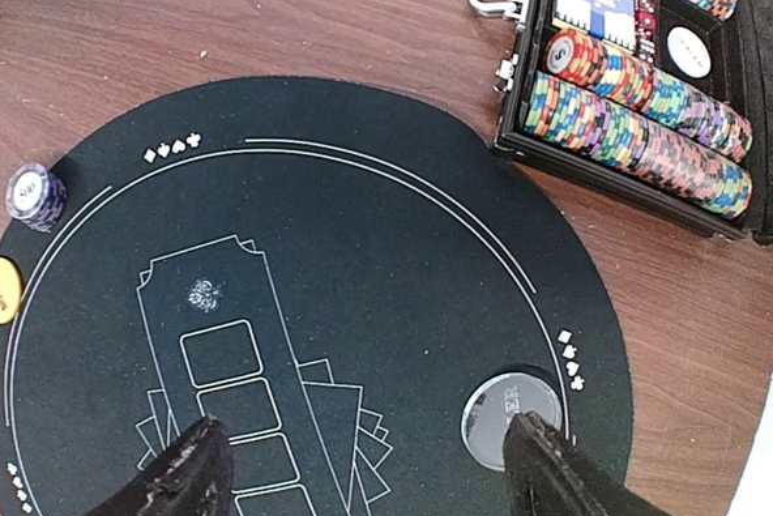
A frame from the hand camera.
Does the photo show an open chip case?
Yep

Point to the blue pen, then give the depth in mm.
Blue pen not found

